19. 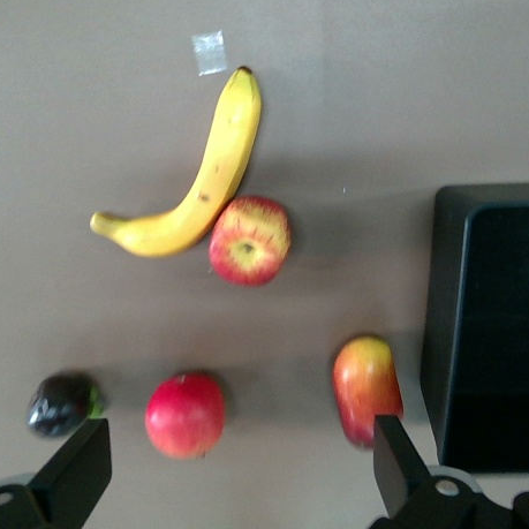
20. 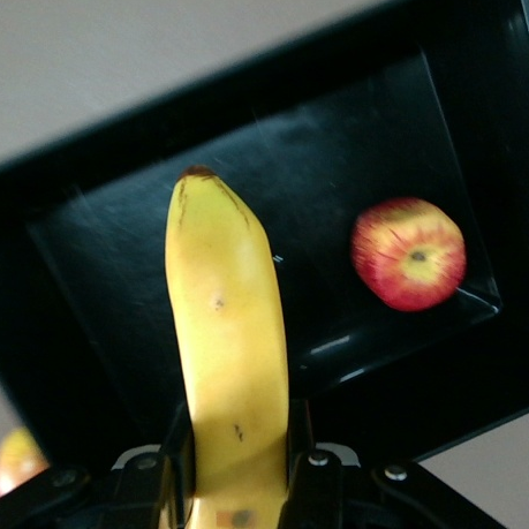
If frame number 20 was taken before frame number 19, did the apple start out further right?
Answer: yes
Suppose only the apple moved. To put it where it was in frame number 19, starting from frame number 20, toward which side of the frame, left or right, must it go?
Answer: left
